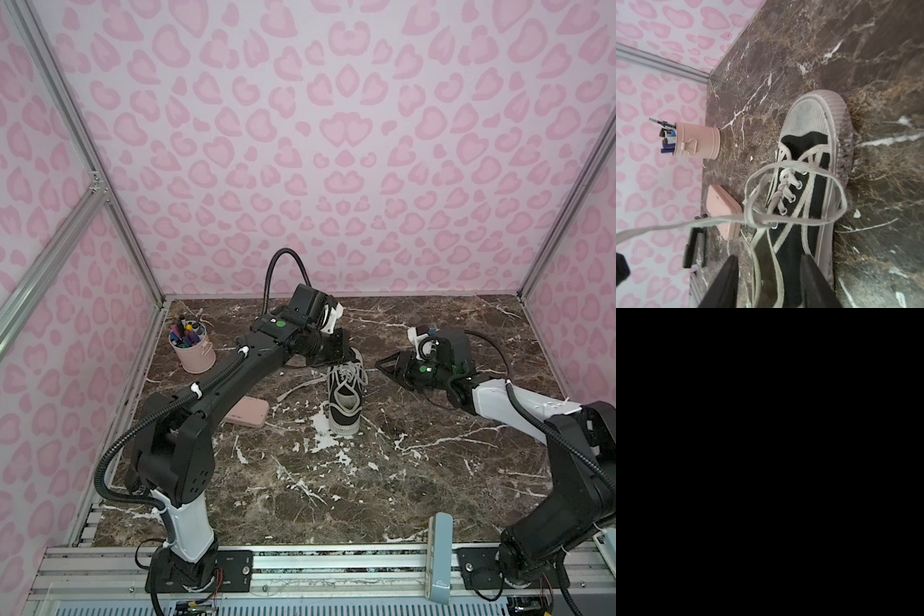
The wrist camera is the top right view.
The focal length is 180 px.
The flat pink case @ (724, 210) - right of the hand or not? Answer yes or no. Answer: No.
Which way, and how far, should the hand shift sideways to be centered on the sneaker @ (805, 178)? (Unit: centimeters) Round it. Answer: Right by 4 centimeters.
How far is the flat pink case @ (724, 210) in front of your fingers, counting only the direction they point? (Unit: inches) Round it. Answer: Approximately 10 inches.
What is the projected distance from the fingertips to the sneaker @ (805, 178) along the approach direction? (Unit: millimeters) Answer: Approximately 93 millimeters.
